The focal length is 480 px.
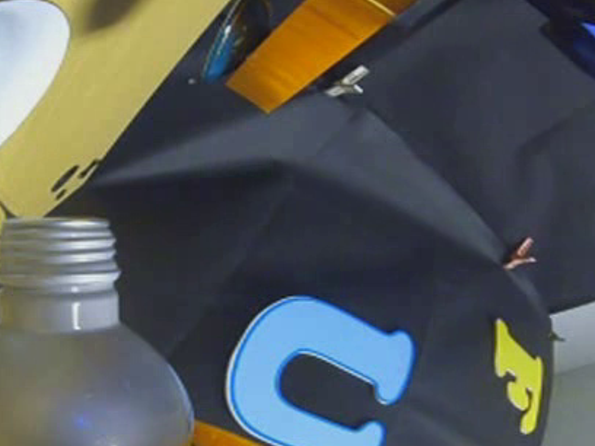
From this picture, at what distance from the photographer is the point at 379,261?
2.260 ft

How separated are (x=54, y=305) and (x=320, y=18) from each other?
15.8cm

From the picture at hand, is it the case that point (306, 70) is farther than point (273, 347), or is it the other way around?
point (273, 347)

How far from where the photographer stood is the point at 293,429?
0.579 m

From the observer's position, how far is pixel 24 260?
0.085 meters

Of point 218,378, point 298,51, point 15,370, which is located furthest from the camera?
point 218,378

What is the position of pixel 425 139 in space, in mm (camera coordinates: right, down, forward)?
(218, -145, 719)

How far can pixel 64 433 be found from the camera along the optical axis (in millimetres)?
74

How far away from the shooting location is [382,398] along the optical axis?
643 mm

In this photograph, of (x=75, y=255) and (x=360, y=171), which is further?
(x=360, y=171)

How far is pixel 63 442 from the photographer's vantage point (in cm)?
7.3

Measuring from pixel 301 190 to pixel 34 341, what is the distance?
58.8cm

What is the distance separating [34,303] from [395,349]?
65.2 cm

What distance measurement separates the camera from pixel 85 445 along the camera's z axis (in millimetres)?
75

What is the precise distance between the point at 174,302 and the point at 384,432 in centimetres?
39.1

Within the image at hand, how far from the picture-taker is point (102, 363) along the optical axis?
8.8cm

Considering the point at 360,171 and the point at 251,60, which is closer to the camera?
the point at 251,60

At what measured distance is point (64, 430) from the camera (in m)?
0.074

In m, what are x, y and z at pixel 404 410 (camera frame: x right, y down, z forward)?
(0.196, 0.304, 0.657)

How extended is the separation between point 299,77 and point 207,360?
48.0 cm

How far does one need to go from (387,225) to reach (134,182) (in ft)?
1.253

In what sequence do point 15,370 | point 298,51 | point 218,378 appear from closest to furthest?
point 15,370, point 298,51, point 218,378

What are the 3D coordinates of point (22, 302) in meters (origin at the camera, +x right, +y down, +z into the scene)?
(-0.058, 0.020, 0.085)
